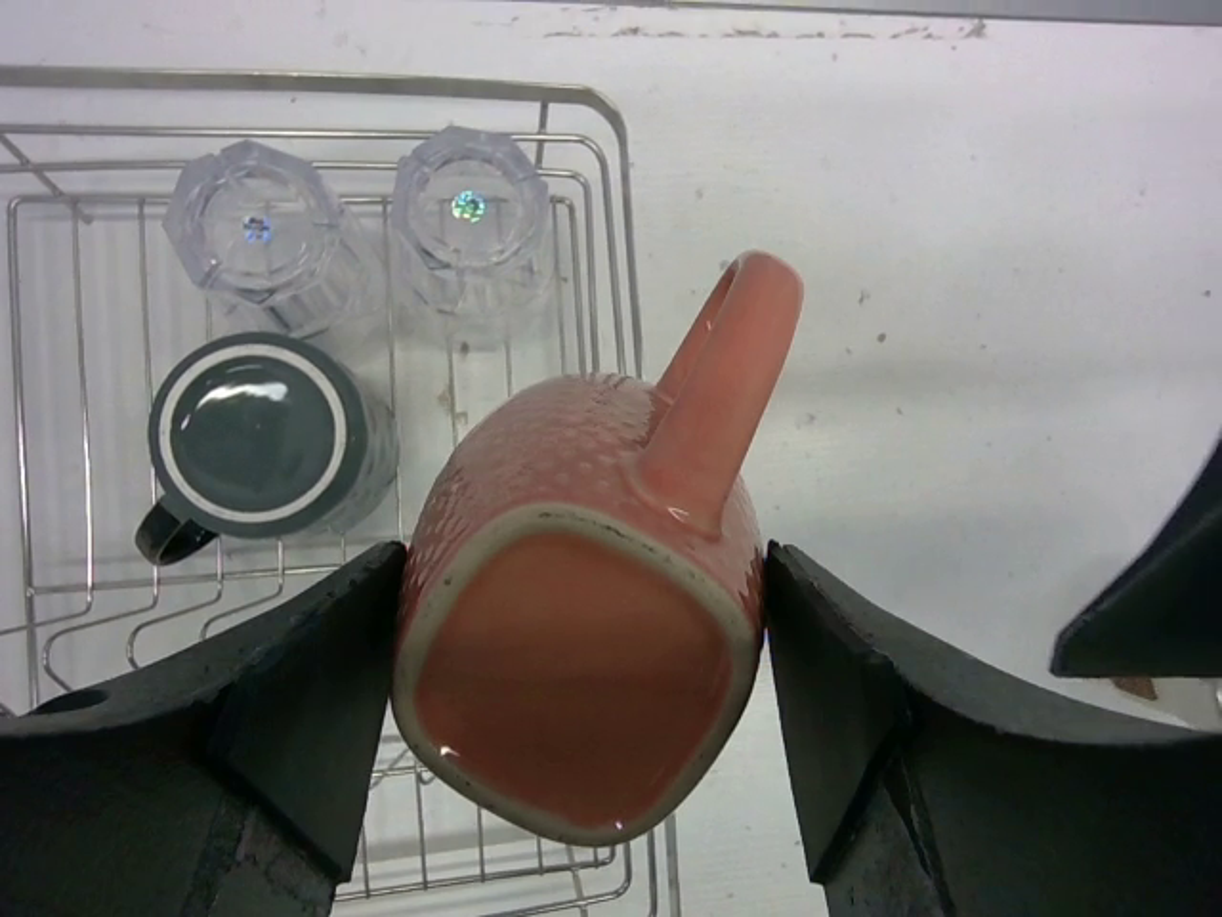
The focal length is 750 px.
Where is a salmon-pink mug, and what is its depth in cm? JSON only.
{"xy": [583, 629], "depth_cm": 11.1}
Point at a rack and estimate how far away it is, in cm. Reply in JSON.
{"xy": [104, 304], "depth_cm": 39.0}
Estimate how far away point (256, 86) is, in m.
0.308
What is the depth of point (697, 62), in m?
0.447
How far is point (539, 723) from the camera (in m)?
0.115
